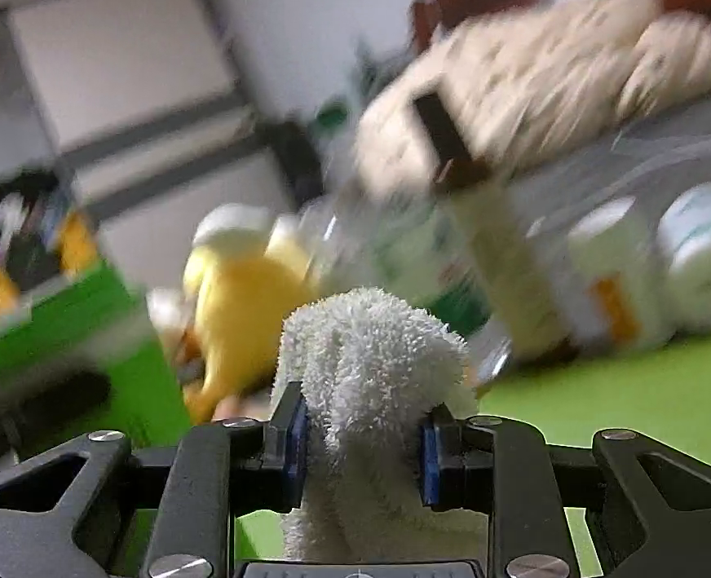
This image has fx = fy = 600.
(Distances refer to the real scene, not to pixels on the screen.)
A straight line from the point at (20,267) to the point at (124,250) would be 44 centimeters long.
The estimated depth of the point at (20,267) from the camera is 214 centimeters.
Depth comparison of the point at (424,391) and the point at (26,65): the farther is the point at (26,65).
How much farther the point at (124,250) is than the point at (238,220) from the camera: 177 centimeters.
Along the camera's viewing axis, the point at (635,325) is 33 centimeters out.
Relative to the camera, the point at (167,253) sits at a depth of 248 centimeters.
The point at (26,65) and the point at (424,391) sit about 263 centimeters from each other.
